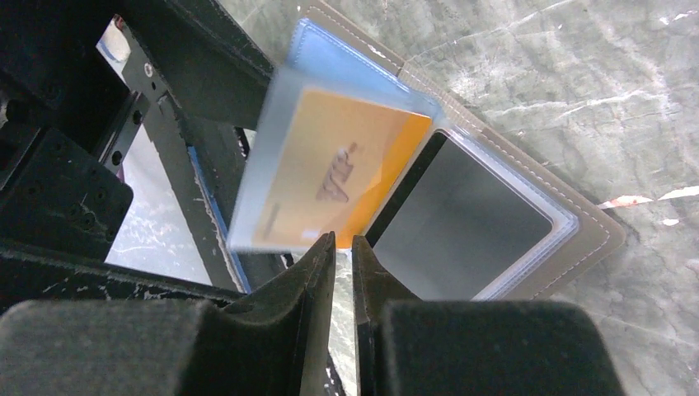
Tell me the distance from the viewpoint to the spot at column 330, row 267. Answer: roughly 0.116 meters
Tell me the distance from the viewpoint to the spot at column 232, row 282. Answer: roughly 0.293 meters
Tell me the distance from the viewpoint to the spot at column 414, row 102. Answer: roughly 0.143 meters
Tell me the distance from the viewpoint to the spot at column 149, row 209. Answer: roughly 0.366 meters
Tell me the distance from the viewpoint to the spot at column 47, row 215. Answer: roughly 0.112 meters
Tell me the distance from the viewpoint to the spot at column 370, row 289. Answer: roughly 0.085 meters
